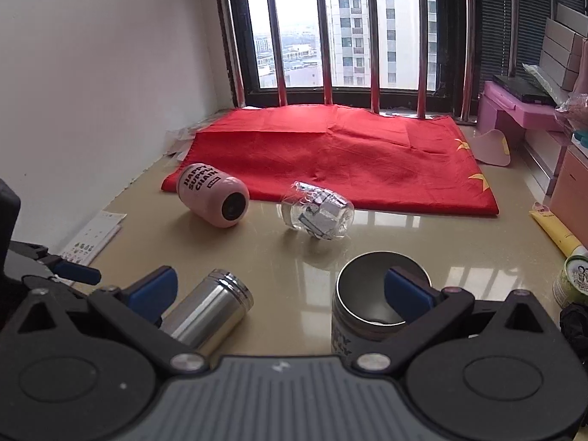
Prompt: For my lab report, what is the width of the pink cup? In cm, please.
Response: 7.7

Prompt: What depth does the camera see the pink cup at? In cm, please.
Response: 46.0

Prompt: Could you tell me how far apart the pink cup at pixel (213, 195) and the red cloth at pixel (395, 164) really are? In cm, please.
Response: 35.1

